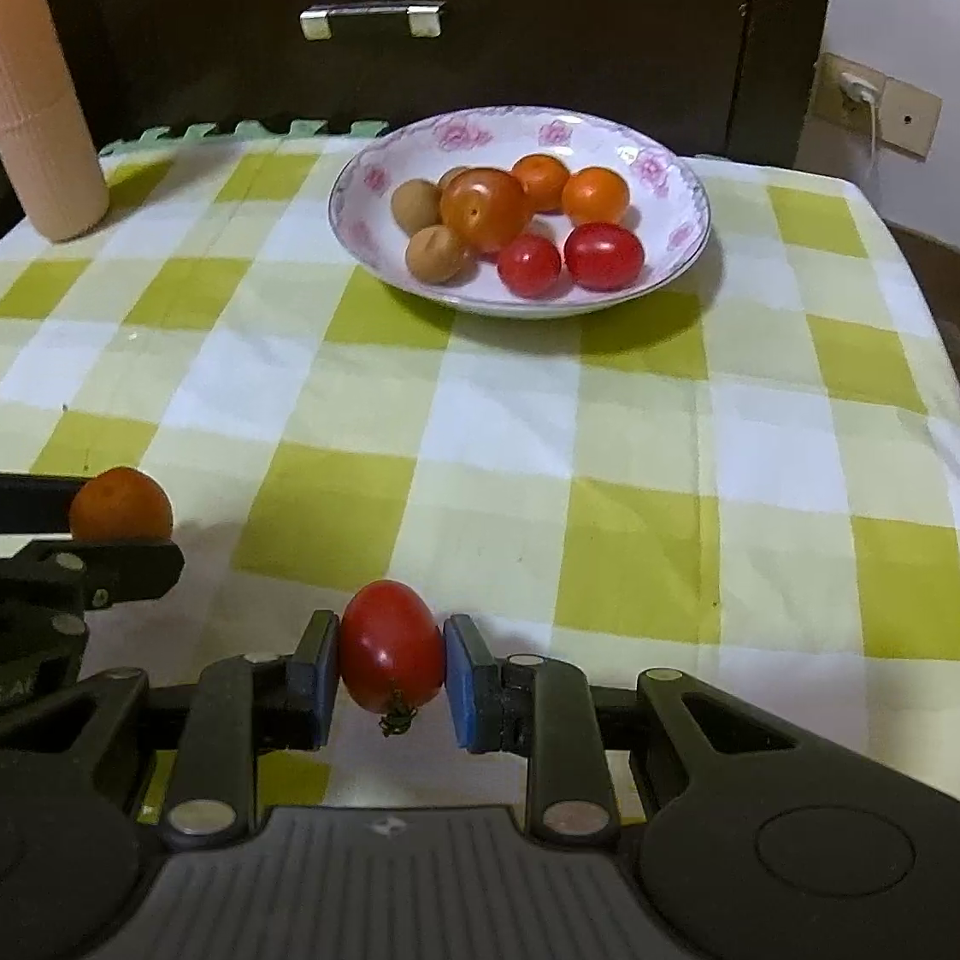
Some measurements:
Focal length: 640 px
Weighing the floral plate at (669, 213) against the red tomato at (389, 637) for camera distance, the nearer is the red tomato.
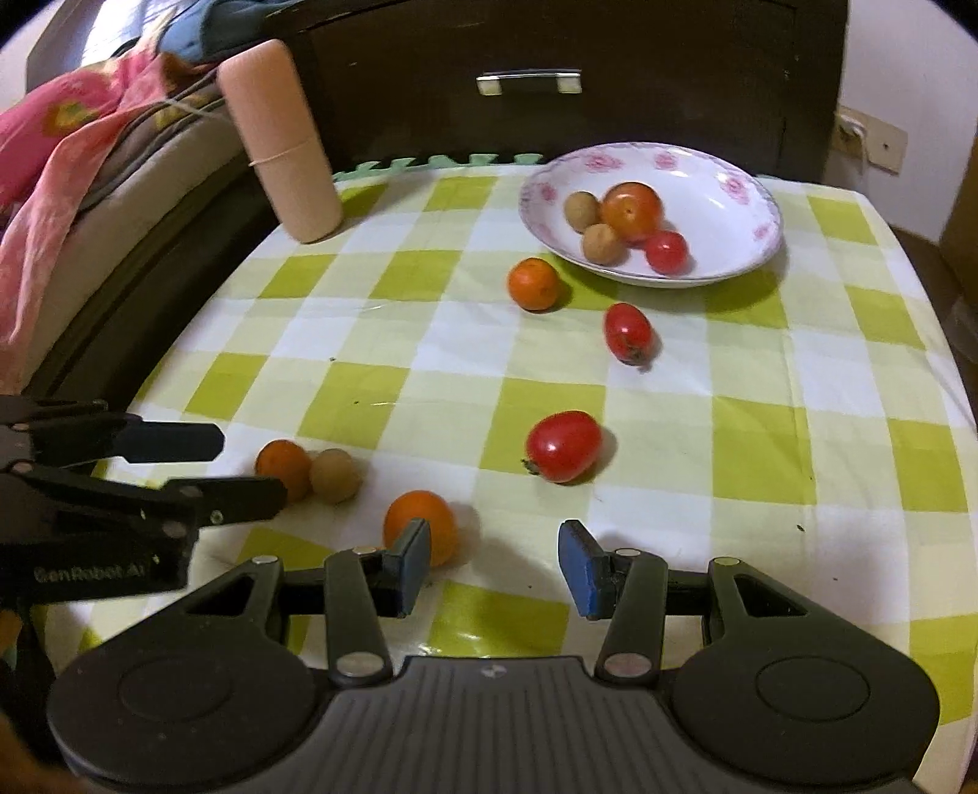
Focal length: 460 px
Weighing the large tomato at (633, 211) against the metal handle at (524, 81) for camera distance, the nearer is the large tomato.
